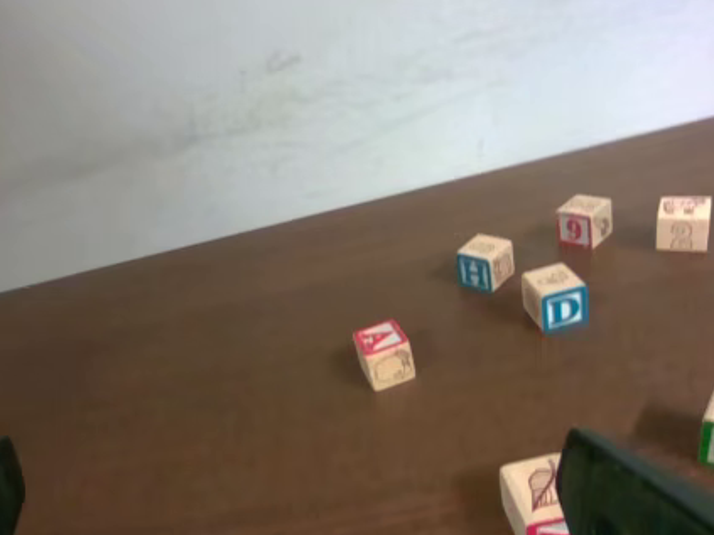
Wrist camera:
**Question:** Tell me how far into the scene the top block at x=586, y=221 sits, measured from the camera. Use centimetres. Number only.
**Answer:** 42

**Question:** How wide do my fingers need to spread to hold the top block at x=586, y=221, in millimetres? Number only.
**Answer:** 41

